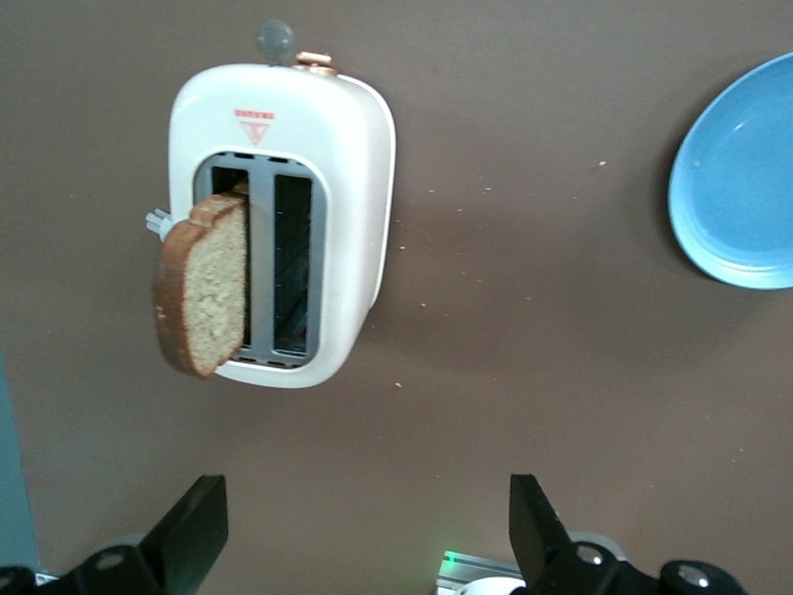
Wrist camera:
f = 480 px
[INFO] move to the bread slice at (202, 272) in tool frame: Left 10.5 cm / up 7.0 cm / forward 12.1 cm.
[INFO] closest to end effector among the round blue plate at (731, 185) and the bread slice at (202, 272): The bread slice.
